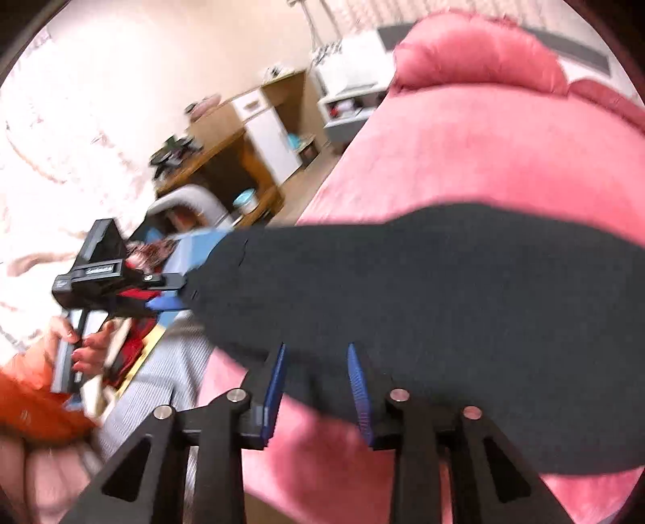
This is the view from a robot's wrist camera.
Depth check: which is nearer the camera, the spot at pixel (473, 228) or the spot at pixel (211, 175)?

the spot at pixel (473, 228)

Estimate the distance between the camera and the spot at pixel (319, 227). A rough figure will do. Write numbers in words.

twenty-four centimetres

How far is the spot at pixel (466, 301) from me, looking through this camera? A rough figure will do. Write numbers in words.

fifteen centimetres

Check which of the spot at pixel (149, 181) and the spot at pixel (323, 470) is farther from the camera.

the spot at pixel (149, 181)

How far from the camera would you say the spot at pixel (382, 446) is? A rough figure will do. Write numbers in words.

six centimetres

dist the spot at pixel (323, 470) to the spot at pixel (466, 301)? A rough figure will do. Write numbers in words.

fifteen centimetres

